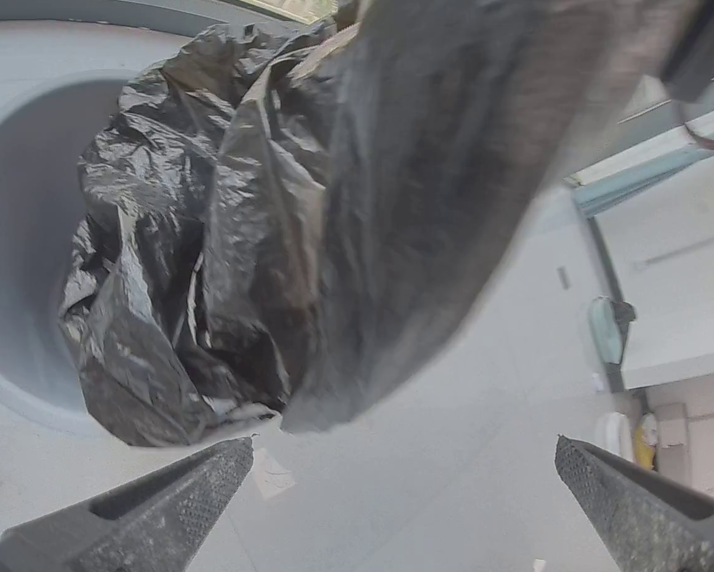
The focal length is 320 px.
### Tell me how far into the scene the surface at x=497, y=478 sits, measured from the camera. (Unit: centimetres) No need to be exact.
The depth is 65 cm.

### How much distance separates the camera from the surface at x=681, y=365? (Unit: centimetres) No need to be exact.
125 cm or so.

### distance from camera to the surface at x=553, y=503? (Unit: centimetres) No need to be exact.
About 77 cm.

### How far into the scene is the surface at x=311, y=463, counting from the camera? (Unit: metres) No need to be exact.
About 0.42 m from the camera.

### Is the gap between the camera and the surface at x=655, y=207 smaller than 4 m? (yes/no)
Yes

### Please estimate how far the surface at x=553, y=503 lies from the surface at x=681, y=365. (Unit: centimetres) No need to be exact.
Just about 132 cm.

